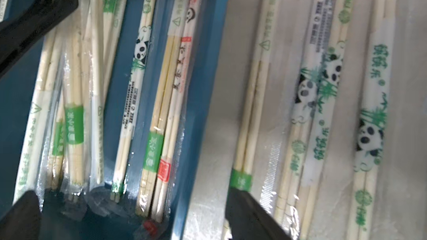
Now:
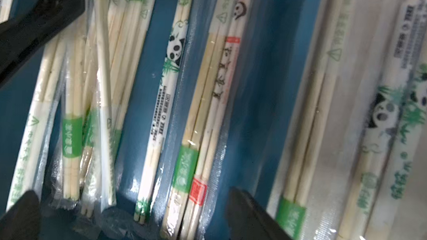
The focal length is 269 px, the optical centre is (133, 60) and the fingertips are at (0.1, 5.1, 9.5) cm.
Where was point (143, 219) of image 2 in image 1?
[118, 198]
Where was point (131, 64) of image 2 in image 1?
[106, 65]
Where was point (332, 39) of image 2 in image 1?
[263, 33]
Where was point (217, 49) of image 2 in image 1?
[175, 48]
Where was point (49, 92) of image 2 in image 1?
[49, 81]
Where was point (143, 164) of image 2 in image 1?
[116, 149]
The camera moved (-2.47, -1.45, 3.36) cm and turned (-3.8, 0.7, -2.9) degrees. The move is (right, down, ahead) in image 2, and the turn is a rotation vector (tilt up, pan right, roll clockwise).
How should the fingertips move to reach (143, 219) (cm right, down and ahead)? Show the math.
Match in image 1: (118, 198)
Lens distortion: small
Without the rotation = (118, 198) rotated by (3.8, -0.7, 2.9) degrees = (109, 175)
Shift in y = 175 - 219 = -44 px
Pixels from centre = 175 - 60 = 115 px
Depth = (focal length · move down - pixels from centre · move ahead) / shift = (269 · (-1.45) - 115 · 3.36) / (-44) = (-390.05 - 386.4) / (-44) = -776.45 / (-44) = 17.6 cm
Right of the camera ≈ 0.6 cm
Down from the camera ≈ 9.8 cm
Offset = (right, down, depth) - fingertips = (0.6, 9.8, 17.6) - (0.1, 5.1, 9.5) = (0.5, 4.7, 8.1) cm
Would the fingertips close on that exact spot? no
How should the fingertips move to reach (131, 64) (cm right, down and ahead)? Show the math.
Match in image 1: (106, 65)
Lens distortion: small
Without the rotation = (106, 65) rotated by (3.8, -0.7, 2.9) degrees = (103, 46)
Shift in x = 103 - 131 = -28 px
Pixels from centre = 103 - 133 = -30 px
Depth = (focal length · move right - pixels from centre · move ahead) / shift = (269 · (-2.47) - (-30) · 3.36) / (-28) = (-664.43 - (-100.8)) / (-28) = -563.63 / (-28) = 20.1 cm
Right of the camera = (x - centre x) · depth / focal length = (131 - 133) · 20.1 / 269 = -0.1 cm
Down from the camera = (y - centre y) · depth / focal length = (64 - 60) · 20.1 / 269 = 0.3 cm
Offset = (right, down, depth) - fingertips = (-0.1, 0.3, 20.1) - (0.1, 5.1, 9.5) = (-0.2, -4.8, 10.6) cm
Would the fingertips close on that exact spot? no
